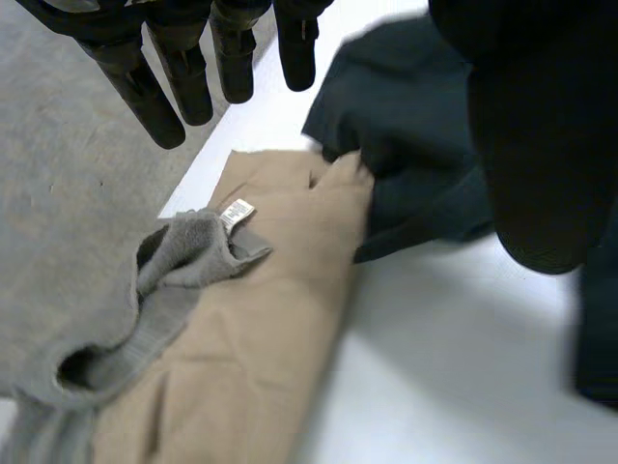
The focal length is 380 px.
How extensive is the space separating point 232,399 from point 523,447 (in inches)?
7.13

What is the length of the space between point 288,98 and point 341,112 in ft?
0.754

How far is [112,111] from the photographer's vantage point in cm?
56.0

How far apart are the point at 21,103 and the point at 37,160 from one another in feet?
0.247

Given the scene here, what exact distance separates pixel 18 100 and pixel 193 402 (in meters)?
0.470

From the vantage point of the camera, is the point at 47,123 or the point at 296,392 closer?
the point at 296,392

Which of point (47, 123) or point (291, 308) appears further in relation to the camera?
point (47, 123)

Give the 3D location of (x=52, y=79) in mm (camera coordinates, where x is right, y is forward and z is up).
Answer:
(-348, 507, 210)

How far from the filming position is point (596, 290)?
18.3 centimetres

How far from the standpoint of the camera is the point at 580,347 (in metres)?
0.181

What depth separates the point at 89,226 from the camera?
0.588 meters

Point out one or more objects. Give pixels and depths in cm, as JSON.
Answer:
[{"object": "tan garment", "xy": [262, 320], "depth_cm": 26.8}, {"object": "dark garment", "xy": [415, 145], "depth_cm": 27.4}]

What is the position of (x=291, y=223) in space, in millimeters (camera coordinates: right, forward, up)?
(-16, 322, 10)

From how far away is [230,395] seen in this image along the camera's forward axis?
27.0 centimetres

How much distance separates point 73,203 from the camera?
56.6cm

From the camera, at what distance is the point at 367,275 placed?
0.903 ft

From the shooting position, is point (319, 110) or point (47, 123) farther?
point (47, 123)

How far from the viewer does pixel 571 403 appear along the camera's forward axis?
6.88 inches
